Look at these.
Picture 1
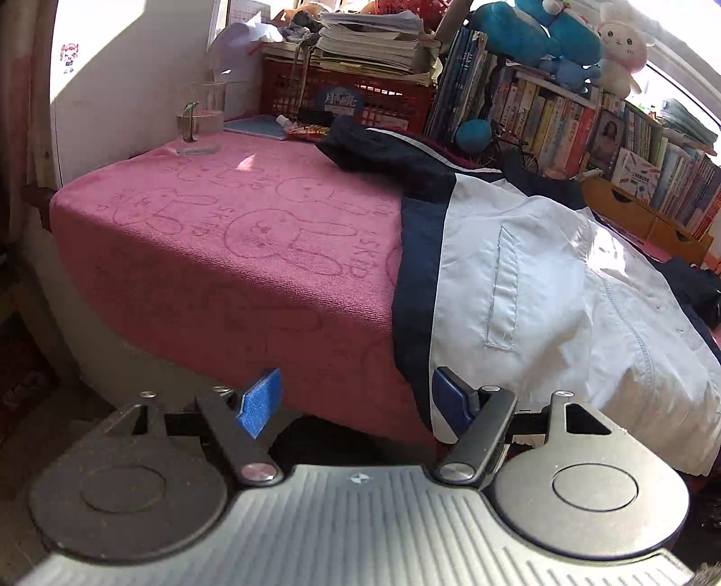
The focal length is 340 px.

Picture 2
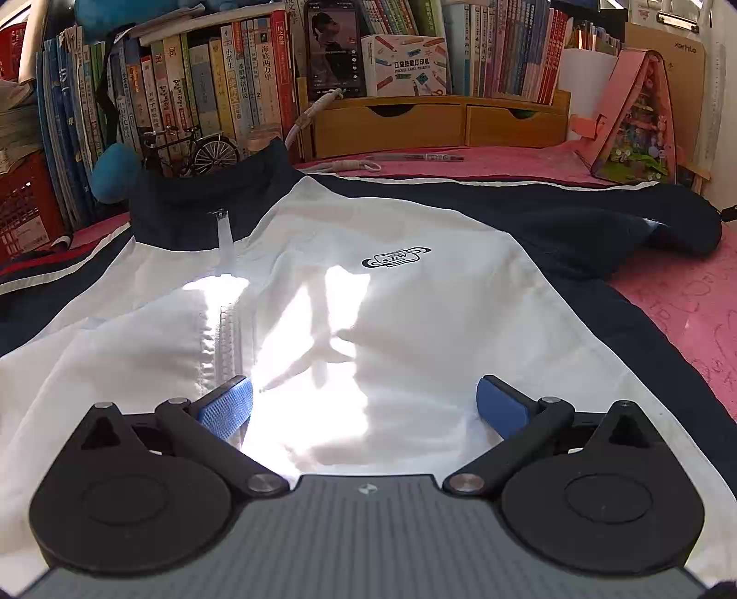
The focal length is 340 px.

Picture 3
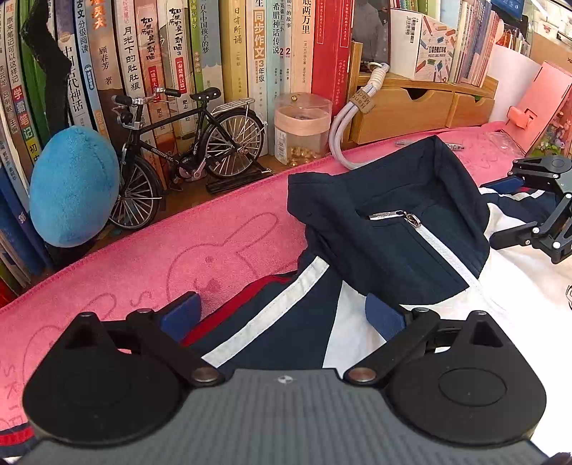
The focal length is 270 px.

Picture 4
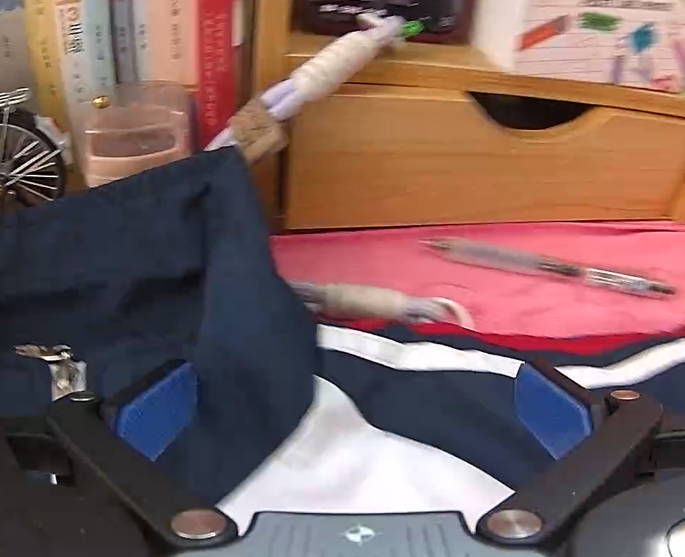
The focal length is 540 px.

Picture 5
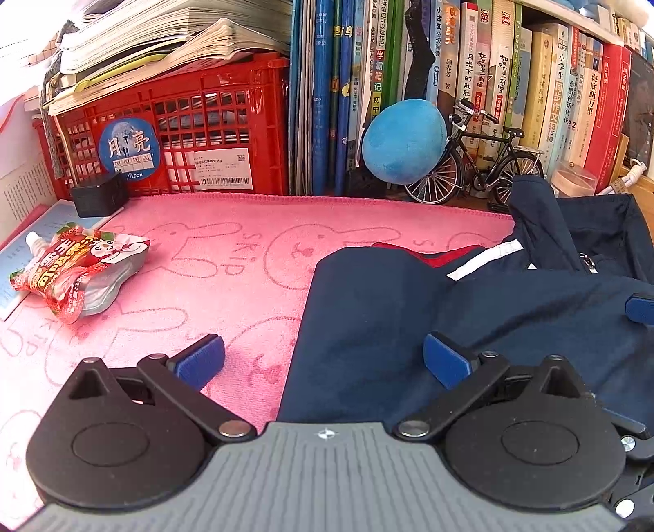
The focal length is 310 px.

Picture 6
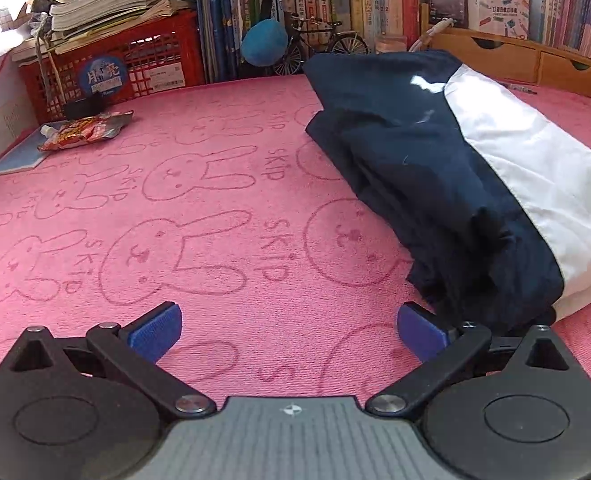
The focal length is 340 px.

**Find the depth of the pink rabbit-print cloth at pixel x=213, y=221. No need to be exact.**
9 in

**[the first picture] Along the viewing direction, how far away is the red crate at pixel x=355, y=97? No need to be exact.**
25 in

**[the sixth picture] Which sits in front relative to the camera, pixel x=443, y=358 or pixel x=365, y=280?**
pixel x=443, y=358

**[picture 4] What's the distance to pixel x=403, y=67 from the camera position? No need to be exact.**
9 in

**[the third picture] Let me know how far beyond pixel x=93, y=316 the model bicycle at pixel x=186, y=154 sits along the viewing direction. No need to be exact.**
5 in

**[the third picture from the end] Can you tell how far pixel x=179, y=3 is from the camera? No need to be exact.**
9 in

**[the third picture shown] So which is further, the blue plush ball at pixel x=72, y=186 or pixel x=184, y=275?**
pixel x=184, y=275

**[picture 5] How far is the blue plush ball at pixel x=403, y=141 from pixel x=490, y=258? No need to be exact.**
4 in

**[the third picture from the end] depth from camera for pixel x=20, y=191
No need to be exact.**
10 in

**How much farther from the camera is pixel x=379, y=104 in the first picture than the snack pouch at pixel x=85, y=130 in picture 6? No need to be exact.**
11 in

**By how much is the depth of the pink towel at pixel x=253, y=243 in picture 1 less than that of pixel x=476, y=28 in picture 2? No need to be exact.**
6 in

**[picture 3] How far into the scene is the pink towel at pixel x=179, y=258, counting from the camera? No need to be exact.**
7 in

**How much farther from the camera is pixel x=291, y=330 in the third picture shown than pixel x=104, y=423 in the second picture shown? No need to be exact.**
2 in

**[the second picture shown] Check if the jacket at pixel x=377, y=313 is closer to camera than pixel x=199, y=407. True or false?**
false

